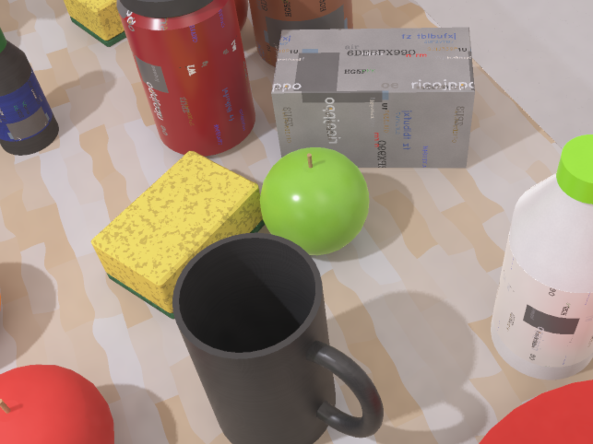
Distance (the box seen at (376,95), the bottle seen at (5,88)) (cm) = 25.6
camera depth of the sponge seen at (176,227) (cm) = 46.1
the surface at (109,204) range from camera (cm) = 53.2
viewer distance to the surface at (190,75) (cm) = 48.8
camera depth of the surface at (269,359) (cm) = 32.3
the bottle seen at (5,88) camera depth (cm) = 52.5
